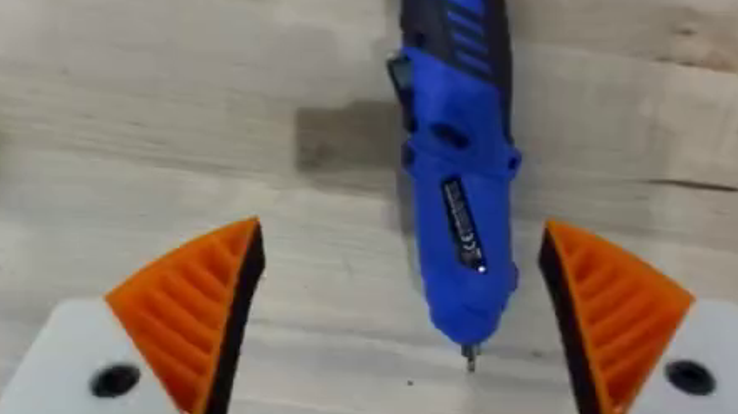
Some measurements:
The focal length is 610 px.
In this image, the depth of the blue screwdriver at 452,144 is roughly 26.8 cm.
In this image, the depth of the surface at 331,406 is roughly 37.6 cm.
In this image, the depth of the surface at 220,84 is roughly 30.5 cm.
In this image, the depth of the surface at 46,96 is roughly 31.2 cm.
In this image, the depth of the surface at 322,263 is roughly 33.9 cm.
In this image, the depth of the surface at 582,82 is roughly 29.5 cm.
